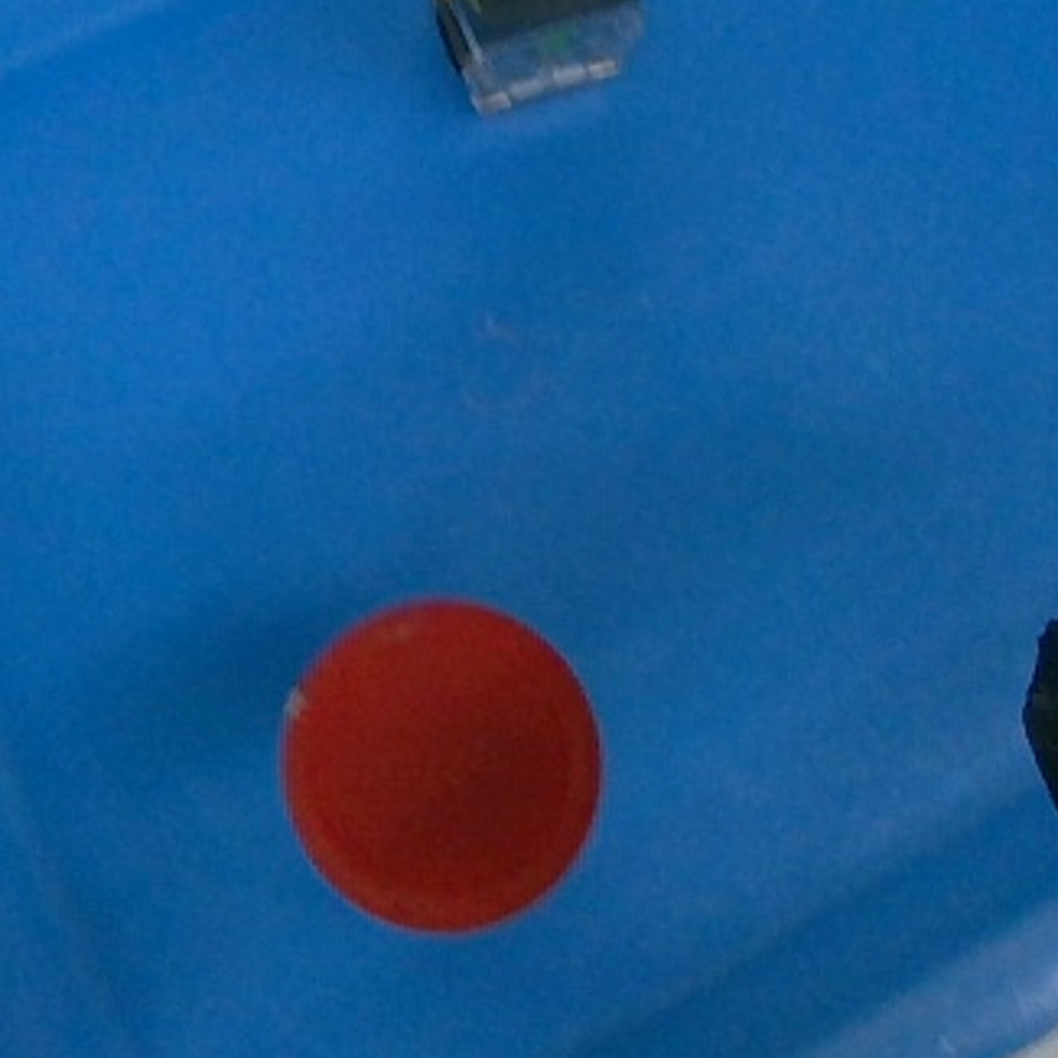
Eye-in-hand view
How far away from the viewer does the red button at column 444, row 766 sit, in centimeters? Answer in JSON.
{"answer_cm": 15.9}
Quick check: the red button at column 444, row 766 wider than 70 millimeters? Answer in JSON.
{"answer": false}
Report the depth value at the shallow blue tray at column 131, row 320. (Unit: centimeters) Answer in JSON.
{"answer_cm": 26.0}
